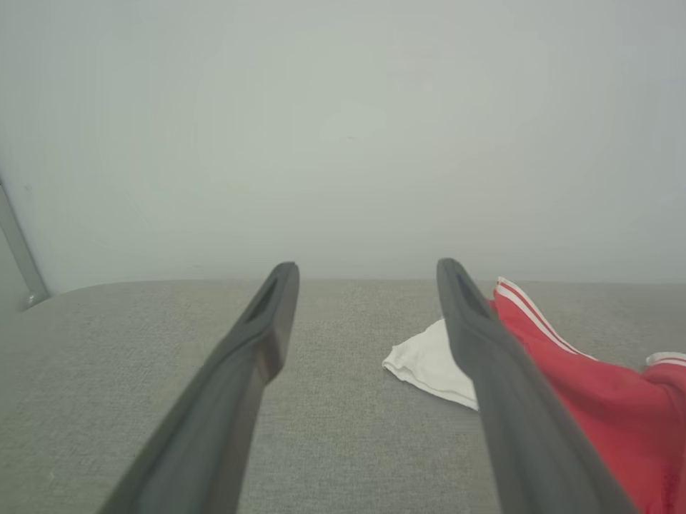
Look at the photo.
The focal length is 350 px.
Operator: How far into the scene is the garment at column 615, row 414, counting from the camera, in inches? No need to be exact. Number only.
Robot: 8
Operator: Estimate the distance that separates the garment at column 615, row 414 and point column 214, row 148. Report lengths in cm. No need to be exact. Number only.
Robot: 58
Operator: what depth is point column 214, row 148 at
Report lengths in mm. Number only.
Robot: 558
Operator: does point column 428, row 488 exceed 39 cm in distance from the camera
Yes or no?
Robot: no
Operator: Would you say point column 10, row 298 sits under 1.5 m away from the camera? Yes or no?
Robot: yes
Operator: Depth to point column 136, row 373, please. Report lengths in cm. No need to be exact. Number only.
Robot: 32
